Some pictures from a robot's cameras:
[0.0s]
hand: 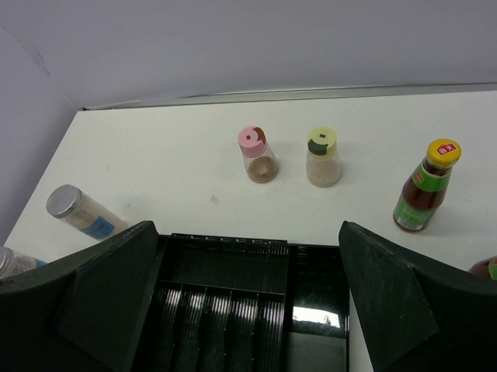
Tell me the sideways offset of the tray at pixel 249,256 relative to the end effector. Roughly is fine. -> 4 millimeters to the right
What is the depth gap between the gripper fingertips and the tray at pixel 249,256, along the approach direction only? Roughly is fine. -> 165 millimeters
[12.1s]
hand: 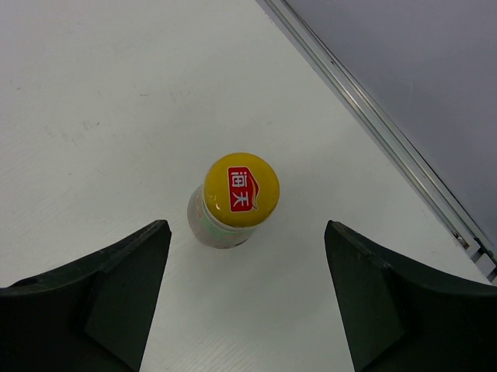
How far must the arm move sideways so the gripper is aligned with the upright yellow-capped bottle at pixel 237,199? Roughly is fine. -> 4 millimeters to the left
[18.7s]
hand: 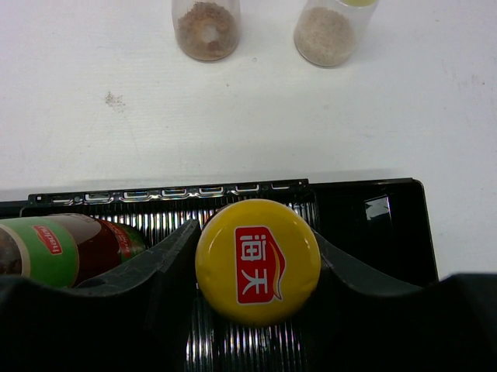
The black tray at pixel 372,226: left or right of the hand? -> Right
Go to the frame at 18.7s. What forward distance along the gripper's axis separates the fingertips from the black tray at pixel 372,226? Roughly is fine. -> 72 millimeters
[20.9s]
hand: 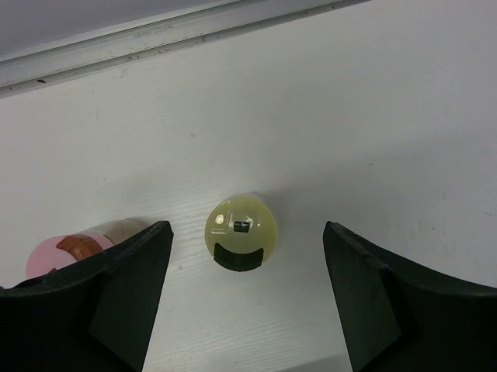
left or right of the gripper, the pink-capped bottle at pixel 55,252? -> Left
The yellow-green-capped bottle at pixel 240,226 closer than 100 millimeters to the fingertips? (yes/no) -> Yes
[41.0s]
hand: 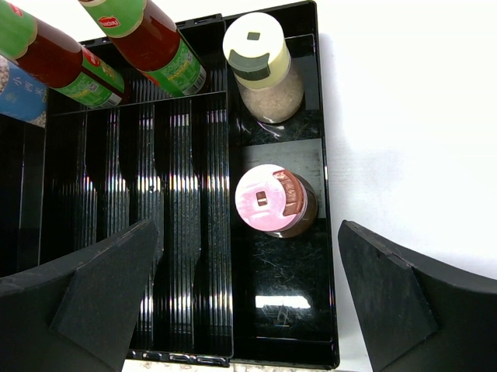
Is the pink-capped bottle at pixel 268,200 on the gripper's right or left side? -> Right
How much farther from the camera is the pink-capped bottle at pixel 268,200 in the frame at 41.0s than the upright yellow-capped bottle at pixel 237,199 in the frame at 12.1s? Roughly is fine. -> 81 millimeters
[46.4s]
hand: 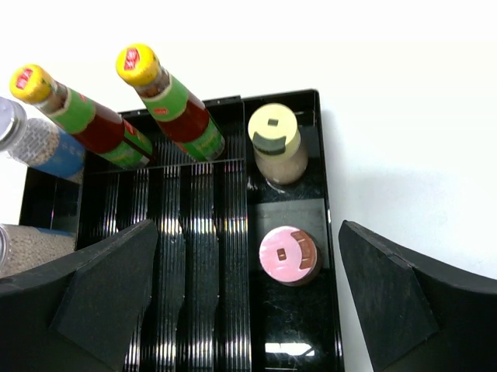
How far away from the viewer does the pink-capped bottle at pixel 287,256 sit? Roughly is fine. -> 255 millimeters
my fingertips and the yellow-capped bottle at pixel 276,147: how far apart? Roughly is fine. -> 147 millimeters
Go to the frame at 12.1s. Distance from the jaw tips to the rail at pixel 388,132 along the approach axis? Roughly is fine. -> 212 millimeters
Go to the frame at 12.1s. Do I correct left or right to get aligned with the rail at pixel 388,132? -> Right
